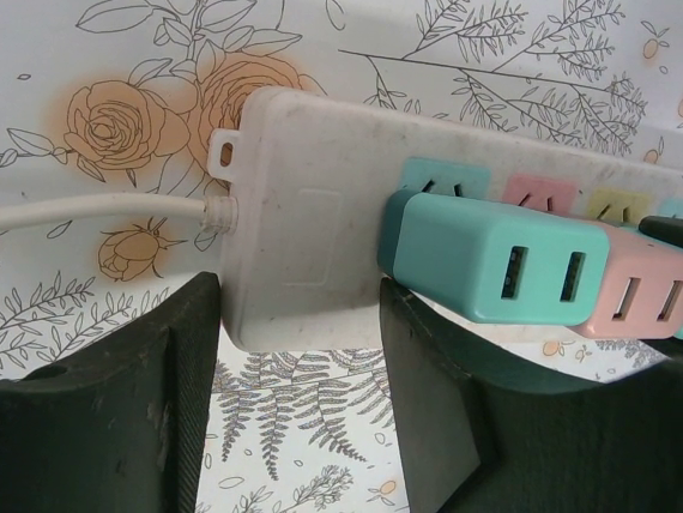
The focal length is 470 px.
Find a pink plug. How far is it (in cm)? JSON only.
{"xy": [639, 306], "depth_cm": 12.5}
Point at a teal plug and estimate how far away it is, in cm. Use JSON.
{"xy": [495, 261], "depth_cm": 10.3}
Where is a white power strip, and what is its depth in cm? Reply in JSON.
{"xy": [314, 171], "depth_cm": 13.0}
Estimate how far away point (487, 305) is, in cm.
10.5
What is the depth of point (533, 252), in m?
0.106
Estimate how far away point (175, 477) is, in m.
0.099
